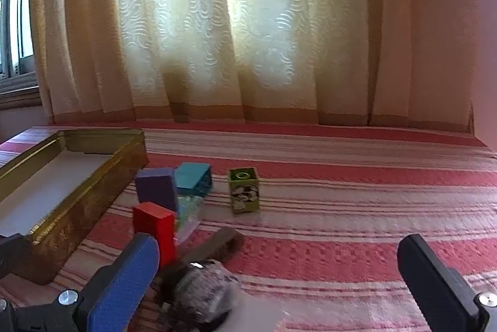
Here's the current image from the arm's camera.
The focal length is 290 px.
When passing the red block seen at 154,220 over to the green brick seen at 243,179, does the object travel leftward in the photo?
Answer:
no
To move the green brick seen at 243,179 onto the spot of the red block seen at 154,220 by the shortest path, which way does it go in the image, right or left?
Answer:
left
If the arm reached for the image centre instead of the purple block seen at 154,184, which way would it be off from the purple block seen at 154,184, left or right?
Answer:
right
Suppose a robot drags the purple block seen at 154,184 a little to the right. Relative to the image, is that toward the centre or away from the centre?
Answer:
toward the centre
